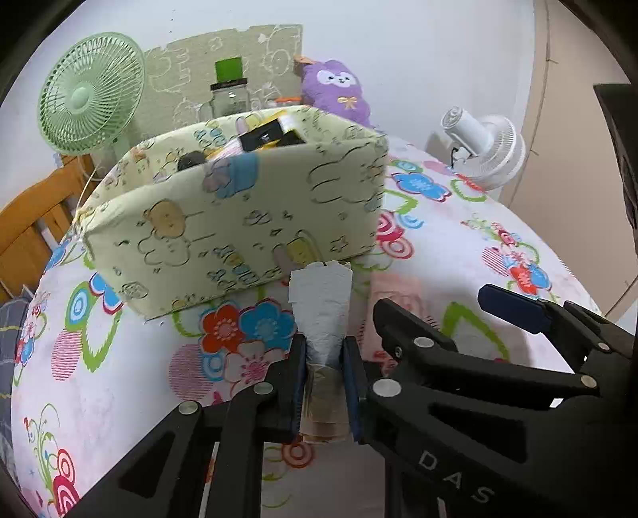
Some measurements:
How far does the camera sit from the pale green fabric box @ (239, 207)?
~119mm.
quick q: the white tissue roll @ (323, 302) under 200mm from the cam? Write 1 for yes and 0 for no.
1
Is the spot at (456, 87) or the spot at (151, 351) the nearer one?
The spot at (151, 351).
